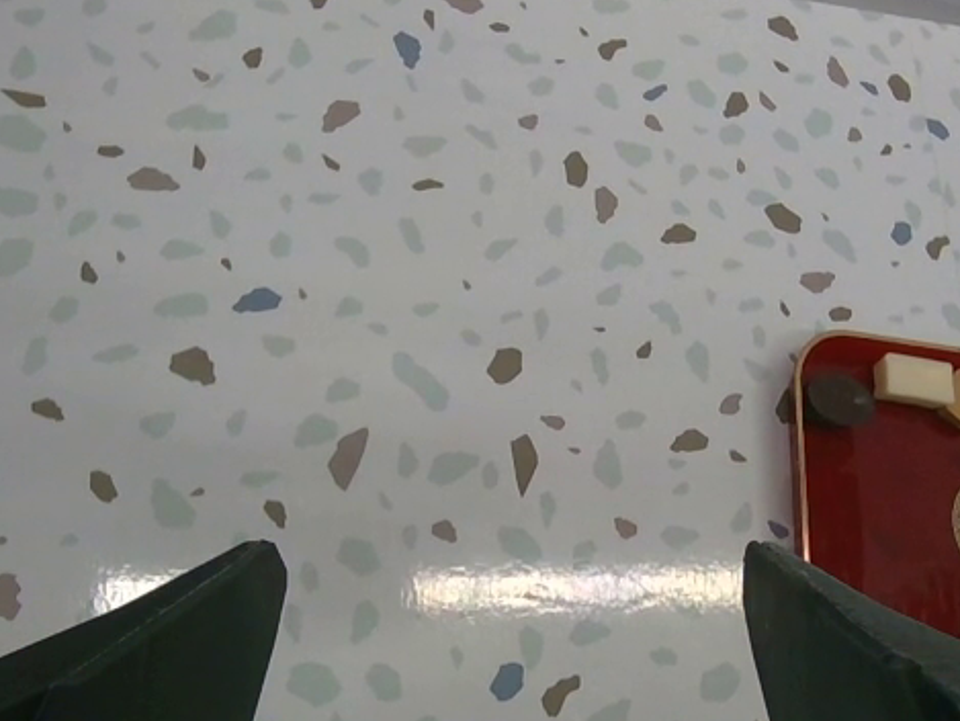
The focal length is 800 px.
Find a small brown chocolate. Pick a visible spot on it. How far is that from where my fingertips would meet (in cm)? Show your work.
Where the fingertips would meet: at (509, 558), depth ≈ 14.8 cm
Small brown chocolate: at (838, 400), depth ≈ 37.1 cm
Forward = object depth - fingertip depth = 37.1 - 14.8 = 22.3 cm
Right of the fingertips ≈ 14.1 cm
Down from the fingertips ≈ -3.7 cm
Total distance = √(forward² + right² + down²) = √(22.3² + 14.1² + (-3.7)²) = 26.6 cm
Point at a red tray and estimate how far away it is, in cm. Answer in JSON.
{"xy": [879, 521], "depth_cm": 37.5}
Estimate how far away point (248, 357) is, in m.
0.334
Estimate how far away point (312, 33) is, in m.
0.386
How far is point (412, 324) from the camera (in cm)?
35.4
